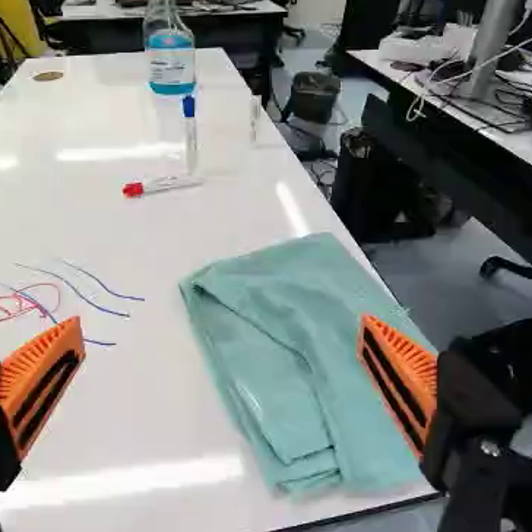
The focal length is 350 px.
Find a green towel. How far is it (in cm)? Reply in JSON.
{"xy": [300, 358], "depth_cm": 30.8}
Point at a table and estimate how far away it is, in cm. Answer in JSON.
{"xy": [130, 423], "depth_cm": 28.2}
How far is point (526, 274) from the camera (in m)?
1.365
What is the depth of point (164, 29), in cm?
73.9
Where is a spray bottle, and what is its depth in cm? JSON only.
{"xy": [170, 53], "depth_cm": 76.1}
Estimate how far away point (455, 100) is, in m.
0.776
